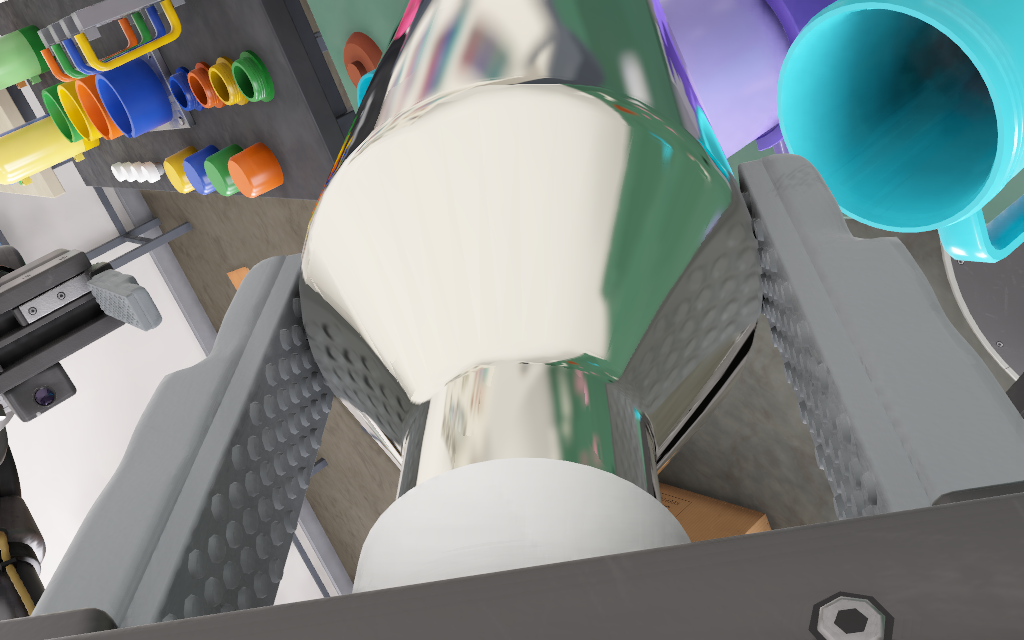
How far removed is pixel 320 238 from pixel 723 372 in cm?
5.7

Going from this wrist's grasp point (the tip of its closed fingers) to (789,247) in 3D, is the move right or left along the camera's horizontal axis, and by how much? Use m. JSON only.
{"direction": "right", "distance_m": 0.031}

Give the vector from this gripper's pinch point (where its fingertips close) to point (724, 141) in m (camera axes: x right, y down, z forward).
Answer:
(0.088, -0.067, 0.259)

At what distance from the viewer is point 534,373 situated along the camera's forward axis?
0.103 metres

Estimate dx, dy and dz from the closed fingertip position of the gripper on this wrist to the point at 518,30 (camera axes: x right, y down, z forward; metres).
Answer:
(-0.002, -0.034, -0.009)

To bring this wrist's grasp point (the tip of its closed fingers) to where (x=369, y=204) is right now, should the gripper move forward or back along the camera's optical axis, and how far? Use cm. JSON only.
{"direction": "back", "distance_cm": 2.9}

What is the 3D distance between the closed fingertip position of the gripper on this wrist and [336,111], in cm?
100.0

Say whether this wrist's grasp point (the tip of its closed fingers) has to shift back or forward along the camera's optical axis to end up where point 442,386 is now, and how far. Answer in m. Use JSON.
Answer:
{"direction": "back", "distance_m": 0.046}

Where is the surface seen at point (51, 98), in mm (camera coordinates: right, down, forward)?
(-776, -373, 1624)

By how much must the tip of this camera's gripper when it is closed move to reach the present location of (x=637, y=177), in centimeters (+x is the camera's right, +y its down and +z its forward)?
(1.3, -0.9, -3.3)

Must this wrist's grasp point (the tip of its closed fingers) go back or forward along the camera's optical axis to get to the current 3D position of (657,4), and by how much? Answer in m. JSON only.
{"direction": "forward", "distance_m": 0.054}

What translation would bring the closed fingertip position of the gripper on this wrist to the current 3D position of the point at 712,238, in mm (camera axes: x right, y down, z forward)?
(23, -1, -28)

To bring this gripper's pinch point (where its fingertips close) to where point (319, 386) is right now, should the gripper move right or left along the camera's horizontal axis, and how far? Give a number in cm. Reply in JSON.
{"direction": "left", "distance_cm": 3.1}

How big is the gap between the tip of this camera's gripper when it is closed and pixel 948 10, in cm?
19.4

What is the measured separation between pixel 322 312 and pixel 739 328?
57 millimetres

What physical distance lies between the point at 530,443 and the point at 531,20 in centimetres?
8.0

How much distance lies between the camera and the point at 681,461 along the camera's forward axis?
2275mm

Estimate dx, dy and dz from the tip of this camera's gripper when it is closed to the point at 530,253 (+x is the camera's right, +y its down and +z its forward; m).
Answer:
(-0.001, 0.001, -0.041)

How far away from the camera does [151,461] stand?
0.112m

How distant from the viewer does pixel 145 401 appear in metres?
4.778
